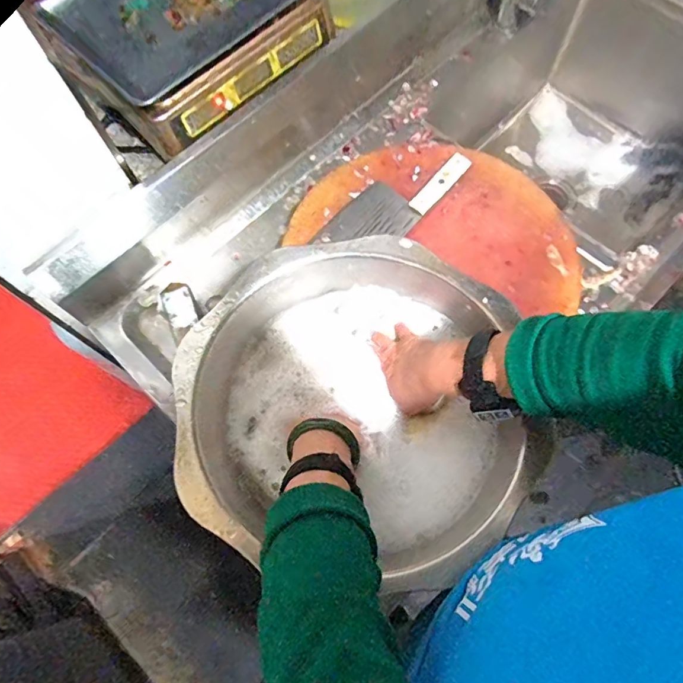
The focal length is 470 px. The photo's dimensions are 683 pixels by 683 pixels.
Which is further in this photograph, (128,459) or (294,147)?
(128,459)

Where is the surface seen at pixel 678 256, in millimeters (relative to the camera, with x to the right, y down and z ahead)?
(497, -122, 697)

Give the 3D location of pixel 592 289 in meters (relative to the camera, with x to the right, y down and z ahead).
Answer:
(0.364, -0.071, 0.686)

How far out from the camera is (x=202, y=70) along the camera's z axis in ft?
2.144

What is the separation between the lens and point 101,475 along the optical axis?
4.772 ft

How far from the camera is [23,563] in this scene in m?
1.253

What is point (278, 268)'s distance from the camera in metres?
0.541

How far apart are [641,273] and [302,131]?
573 millimetres

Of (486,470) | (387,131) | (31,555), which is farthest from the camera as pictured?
(31,555)

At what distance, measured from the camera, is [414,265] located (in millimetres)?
553

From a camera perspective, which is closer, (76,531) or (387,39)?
(387,39)

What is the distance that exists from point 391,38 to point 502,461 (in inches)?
28.03

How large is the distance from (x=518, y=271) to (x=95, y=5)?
69.5 centimetres

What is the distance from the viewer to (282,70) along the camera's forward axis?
718 millimetres

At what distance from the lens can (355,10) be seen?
30.69 inches

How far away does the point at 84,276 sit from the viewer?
0.633 meters

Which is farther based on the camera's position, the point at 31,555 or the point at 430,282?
the point at 31,555

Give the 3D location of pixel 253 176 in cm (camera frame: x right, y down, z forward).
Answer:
(-13.6, -25.3, 75.6)

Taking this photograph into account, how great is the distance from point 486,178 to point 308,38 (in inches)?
13.07

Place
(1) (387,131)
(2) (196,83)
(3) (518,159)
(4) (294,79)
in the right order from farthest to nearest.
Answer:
(3) (518,159) > (1) (387,131) > (4) (294,79) > (2) (196,83)

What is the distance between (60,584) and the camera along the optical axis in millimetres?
1248

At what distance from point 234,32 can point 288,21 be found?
0.080m

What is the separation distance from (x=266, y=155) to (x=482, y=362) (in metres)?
0.518
